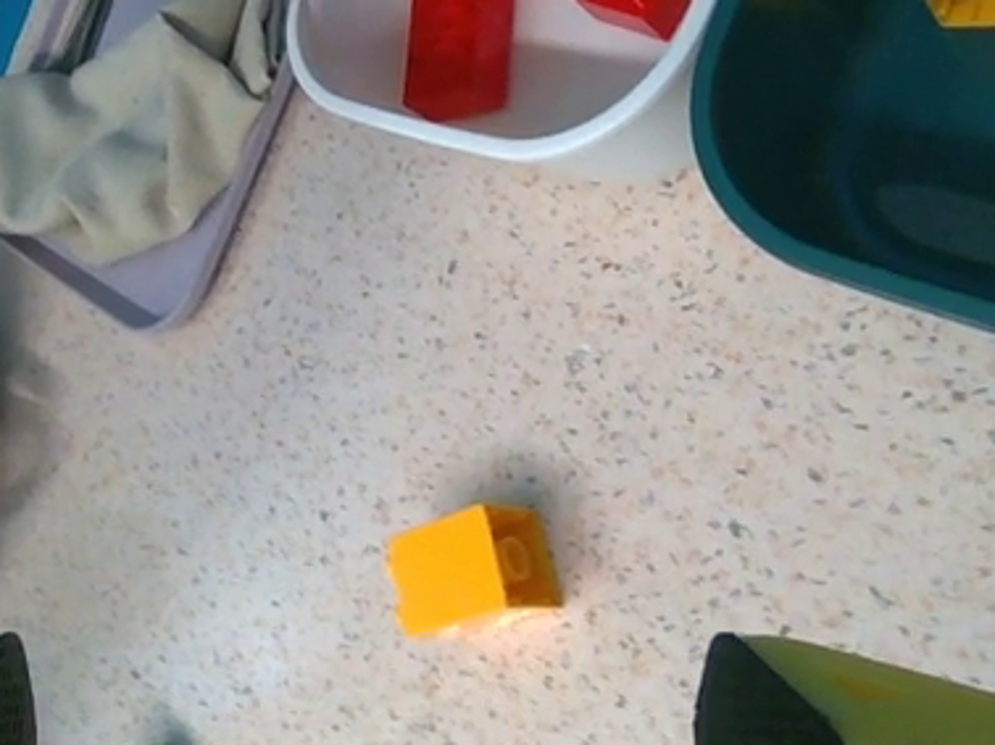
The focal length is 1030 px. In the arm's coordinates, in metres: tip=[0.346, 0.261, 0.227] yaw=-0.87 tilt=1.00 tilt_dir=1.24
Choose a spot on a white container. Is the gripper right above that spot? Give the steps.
White container: pixel (583, 85)
Going straight down, the gripper lands at: (924, 675)
Gap right in the picture ≈ -0.071 m
Gap up in the picture ≈ 0.192 m
Picture right, in the arm's axes = (cos(yaw), sin(yaw)) = (cos(-0.87), sin(-0.87)) = (0.645, -0.764)
Picture up, in the arm's axes = (-sin(yaw), cos(yaw)) = (0.764, 0.645)
Move = gap right × picture right + gap up × picture up = -0.071 × (0.645, -0.764) + 0.192 × (0.764, 0.645) = (0.101, 0.178) m
Goal = tip + move = (0.346, 0.261) + (0.101, 0.178) = (0.447, 0.439) m
Distance to move = √(0.101² + 0.178²) = 0.205 m
Lined up (within 0.02 m)? 0.205 ≥ 0.02, so no
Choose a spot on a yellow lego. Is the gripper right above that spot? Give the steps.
Yellow lego: pixel (469, 569)
Going straight down, the gripper lands at: (924, 675)
Gap right in the picture ≈ -0.111 m
Gap up in the picture ≈ 0.031 m
Picture right, in the arm's axes = (cos(yaw), sin(yaw)) = (cos(-0.87), sin(-0.87)) = (0.645, -0.764)
Picture up, in the arm's axes = (-sin(yaw), cos(yaw)) = (0.764, 0.645)
Move = gap right × picture right + gap up × picture up = -0.111 × (0.645, -0.764) + 0.031 × (0.764, 0.645) = (-0.048, 0.105) m
Goal = tip + move = (0.346, 0.261) + (-0.048, 0.105) = (0.298, 0.366) m
Distance to move = √((-0.048)² + 0.105²) = 0.115 m
Lined up (within 0.02 m)? 0.115 ≥ 0.02, so no
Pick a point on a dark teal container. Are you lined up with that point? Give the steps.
Dark teal container: pixel (985, 177)
Going straight down, the gripper lands at: (924, 675)
Gap right in the picture ≈ 0.038 m
Gap up in the picture ≈ 0.120 m
Picture right, in the arm's axes = (cos(yaw), sin(yaw)) = (cos(-0.87), sin(-0.87)) = (0.645, -0.764)
Picture up, in the arm's axes = (-sin(yaw), cos(yaw)) = (0.764, 0.645)
Move = gap right × picture right + gap up × picture up = 0.038 × (0.645, -0.764) + 0.120 × (0.764, 0.645) = (0.116, 0.048) m
Goal = tip + move = (0.346, 0.261) + (0.116, 0.048) = (0.462, 0.309) m
Distance to move = √(0.116² + 0.048²) = 0.126 m
Lined up (within 0.02 m)? 0.126 ≥ 0.02, so no
